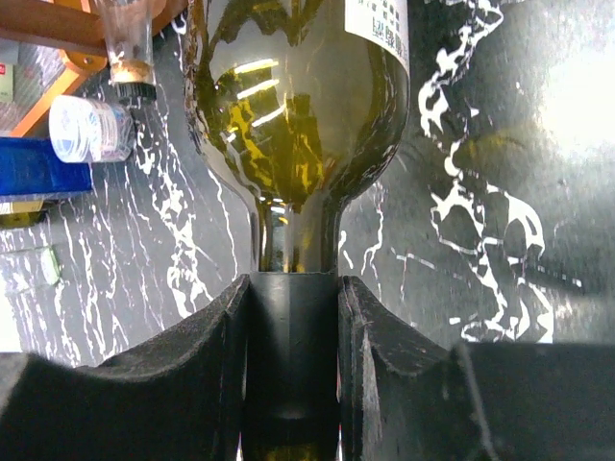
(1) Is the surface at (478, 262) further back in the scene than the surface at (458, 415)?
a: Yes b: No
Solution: a: Yes
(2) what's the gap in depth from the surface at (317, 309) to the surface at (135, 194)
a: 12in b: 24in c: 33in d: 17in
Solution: a: 12in
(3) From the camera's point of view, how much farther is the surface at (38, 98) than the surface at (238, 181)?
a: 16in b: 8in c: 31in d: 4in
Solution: a: 16in
